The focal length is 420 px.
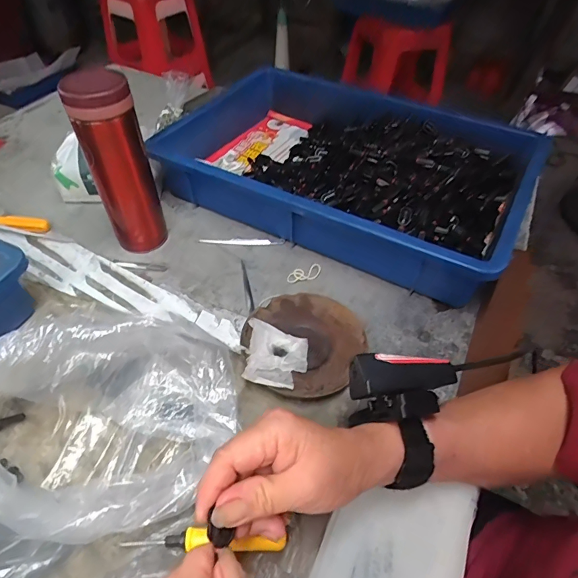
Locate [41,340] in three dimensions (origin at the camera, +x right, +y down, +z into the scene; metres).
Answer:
(-0.180, 0.038, 0.308)

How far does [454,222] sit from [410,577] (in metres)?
0.346

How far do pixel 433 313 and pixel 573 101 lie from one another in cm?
225.5

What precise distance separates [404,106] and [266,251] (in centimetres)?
29.7

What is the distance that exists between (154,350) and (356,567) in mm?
223

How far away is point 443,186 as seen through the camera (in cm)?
48.9

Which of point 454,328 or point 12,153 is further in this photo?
point 12,153

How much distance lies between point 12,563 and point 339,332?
0.303 m

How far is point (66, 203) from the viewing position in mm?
556

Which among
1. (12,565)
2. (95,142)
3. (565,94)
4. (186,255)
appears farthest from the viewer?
(565,94)

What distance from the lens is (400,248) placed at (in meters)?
0.413

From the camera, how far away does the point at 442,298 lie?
1.489 feet

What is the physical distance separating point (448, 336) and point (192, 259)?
0.295m

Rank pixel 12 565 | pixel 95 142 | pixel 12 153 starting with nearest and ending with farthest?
pixel 12 565
pixel 95 142
pixel 12 153

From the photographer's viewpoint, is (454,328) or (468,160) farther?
(468,160)

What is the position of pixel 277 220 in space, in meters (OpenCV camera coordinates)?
(-0.013, -0.078, 0.486)

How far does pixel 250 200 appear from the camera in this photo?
48.0 centimetres

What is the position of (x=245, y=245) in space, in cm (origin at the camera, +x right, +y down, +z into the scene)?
(-5.3, -5.2, 51.3)

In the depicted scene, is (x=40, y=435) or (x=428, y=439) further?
(x=40, y=435)

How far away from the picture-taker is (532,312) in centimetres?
131.9

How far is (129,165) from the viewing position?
1.442ft

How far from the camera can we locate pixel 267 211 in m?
0.480

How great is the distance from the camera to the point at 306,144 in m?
0.623
